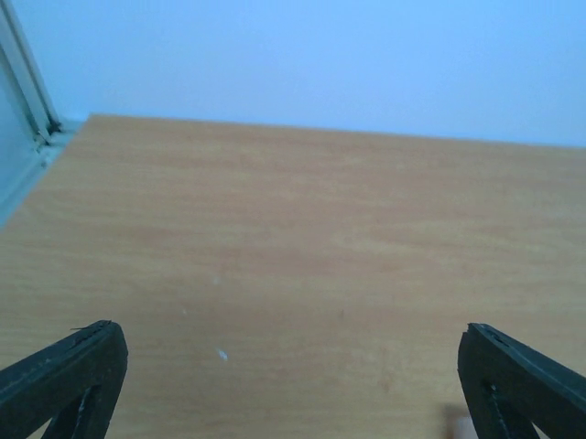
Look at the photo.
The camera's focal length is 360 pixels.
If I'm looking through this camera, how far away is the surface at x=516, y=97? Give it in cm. 44 centimetres
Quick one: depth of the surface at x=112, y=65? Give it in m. 0.41 metres
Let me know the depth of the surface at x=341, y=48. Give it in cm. 40 centimetres
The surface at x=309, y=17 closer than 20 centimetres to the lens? No
